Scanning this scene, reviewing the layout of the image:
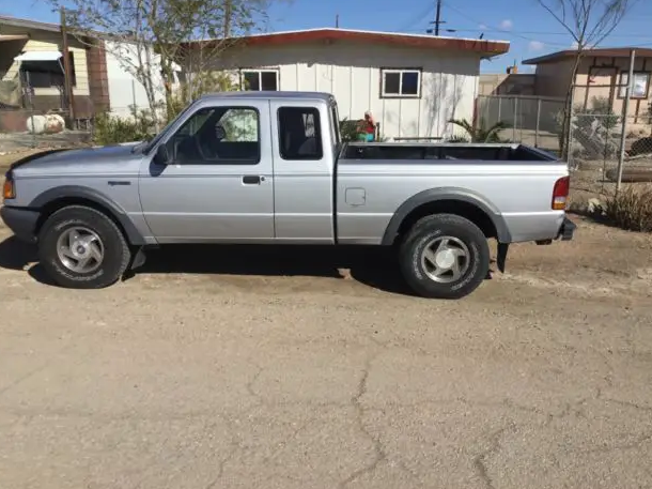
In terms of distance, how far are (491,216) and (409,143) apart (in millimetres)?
1721

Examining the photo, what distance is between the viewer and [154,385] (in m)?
3.94

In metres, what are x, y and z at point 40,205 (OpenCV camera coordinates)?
(-2.59, -0.35, 5.70)

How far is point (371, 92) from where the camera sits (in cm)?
1665

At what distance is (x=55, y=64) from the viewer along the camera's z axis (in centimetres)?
2441

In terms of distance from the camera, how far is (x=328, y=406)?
12.1 ft

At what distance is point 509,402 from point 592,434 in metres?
0.50

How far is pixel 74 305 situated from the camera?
17.7 feet

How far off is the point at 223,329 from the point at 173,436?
1.56 meters

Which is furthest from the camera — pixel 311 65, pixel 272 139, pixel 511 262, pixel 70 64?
pixel 70 64

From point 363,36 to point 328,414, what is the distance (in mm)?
13923

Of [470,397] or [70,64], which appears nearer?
[470,397]

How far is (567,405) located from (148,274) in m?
4.16

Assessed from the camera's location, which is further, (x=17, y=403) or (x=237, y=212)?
(x=237, y=212)

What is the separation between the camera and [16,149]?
1671 centimetres

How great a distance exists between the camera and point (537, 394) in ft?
12.6

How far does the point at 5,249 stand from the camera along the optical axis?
7.22m

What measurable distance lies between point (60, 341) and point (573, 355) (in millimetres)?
3716

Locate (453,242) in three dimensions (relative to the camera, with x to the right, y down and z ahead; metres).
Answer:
(1.13, -0.02, 5.55)

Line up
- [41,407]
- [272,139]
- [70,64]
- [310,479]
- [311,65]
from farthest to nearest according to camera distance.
[70,64] > [311,65] > [272,139] > [41,407] > [310,479]

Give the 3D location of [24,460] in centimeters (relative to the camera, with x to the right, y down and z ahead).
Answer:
(-151, 108, 314)

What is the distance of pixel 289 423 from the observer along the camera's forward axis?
350 cm

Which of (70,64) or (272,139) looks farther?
(70,64)
